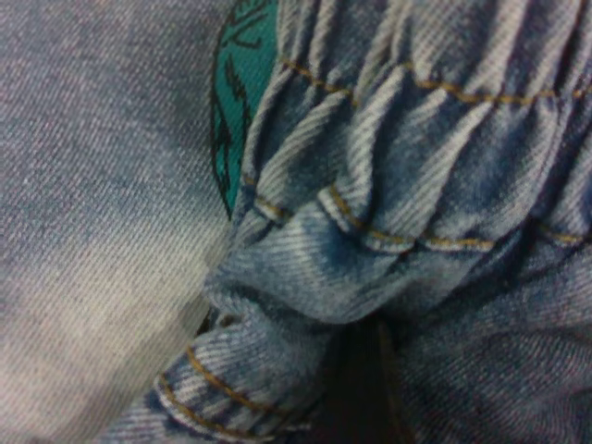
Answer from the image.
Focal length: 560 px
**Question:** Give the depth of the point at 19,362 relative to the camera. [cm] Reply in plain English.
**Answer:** The depth of the point at 19,362 is 12.6 cm.

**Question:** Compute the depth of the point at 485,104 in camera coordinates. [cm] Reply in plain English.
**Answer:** Relative to the camera, the point at 485,104 sits at a depth of 9.1 cm.

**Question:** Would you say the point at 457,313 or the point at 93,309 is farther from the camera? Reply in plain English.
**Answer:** Ranking the point at 457,313 and the point at 93,309 by depth, the farther comes out as the point at 93,309.

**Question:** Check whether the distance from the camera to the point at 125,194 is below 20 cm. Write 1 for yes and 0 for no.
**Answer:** 1

